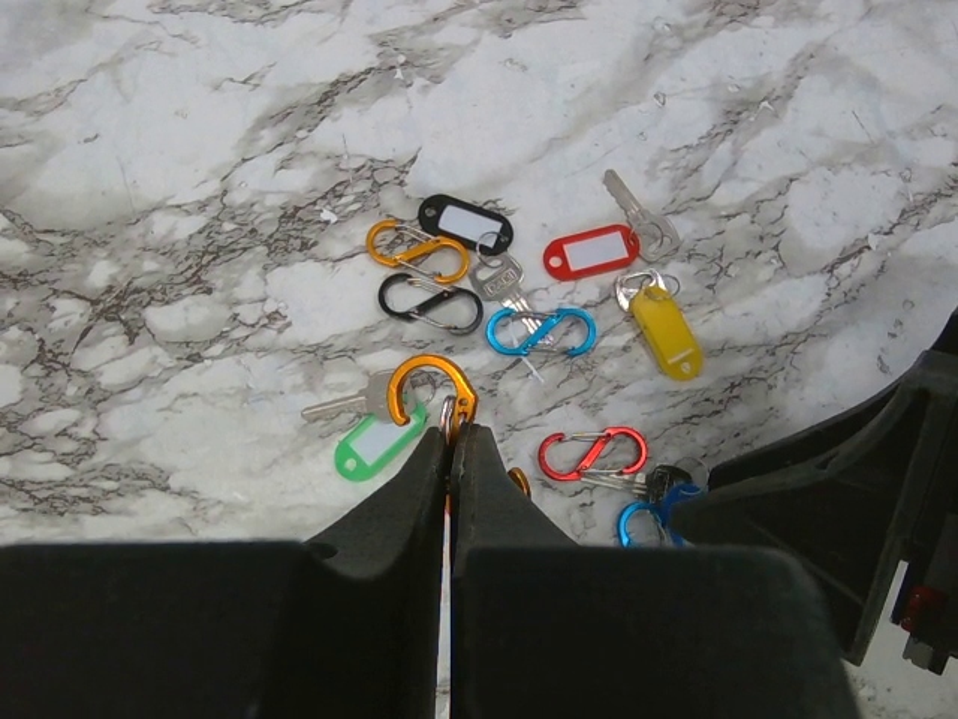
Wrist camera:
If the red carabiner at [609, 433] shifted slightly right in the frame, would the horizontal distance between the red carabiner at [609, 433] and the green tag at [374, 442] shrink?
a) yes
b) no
b
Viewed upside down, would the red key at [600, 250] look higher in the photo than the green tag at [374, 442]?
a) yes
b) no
b
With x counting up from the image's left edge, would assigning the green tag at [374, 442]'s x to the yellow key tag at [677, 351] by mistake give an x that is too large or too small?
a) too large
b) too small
b
